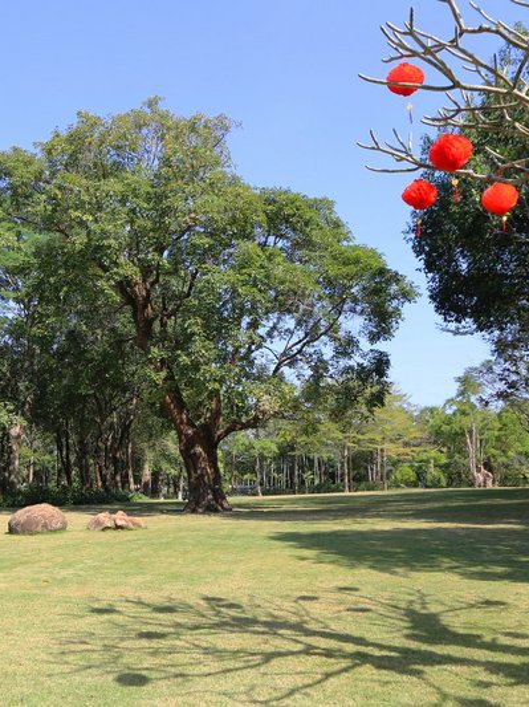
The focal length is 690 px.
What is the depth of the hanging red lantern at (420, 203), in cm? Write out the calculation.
Opposite edges: (436, 189), (415, 234)
Actual span: about 30.7 cm
Apparent span = sqrt((436 - 415)^2 + (234 - 189)^2) = 50 px
Distance = focal length * actual span / apparent span = 690 * 30.7 / 50 = 423.7 cm
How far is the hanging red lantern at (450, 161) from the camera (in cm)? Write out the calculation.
Opposite edges: (471, 143), (454, 199)
Actual span: about 31.9 cm
Apparent span = sqrt((471 - 454)^2 + (199 - 143)^2) = 59 px
Distance = focal length * actual span / apparent span = 690 * 31.9 / 59 = 373.1 cm
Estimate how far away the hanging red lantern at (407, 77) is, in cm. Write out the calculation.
Opposite edges: (385, 79), (424, 79)
Actual span: about 21.8 cm
Apparent span = 424 - 385 = 39 px
Distance = focal length * actual span / apparent span = 690 * 21.8 / 39 = 385.7 cm
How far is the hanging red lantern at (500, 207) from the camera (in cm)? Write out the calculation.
Opposite edges: (494, 181), (503, 231)
Actual span: about 30.0 cm
Apparent span = sqrt((503 - 494)^2 + (231 - 181)^2) = 51 px
Distance = focal length * actual span / apparent span = 690 * 30.0 / 51 = 405.9 cm
